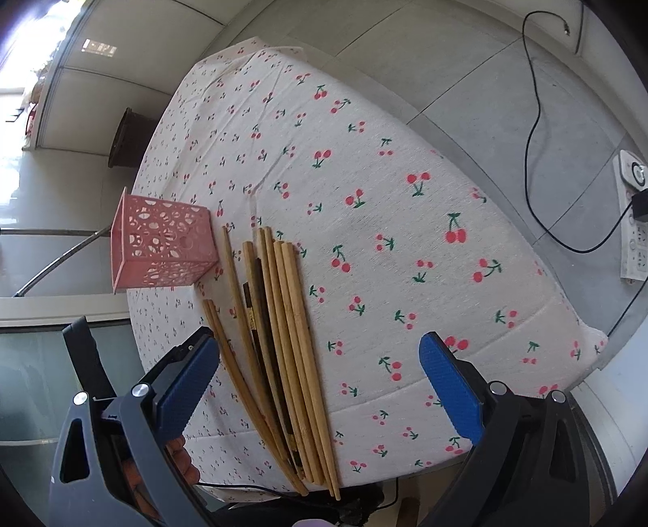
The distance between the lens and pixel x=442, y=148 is 35.3 centimetres.
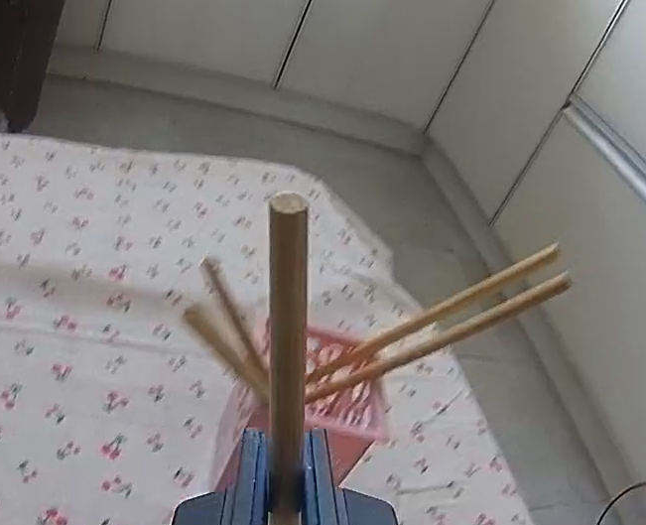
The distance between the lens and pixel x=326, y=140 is 145.3 centimetres.
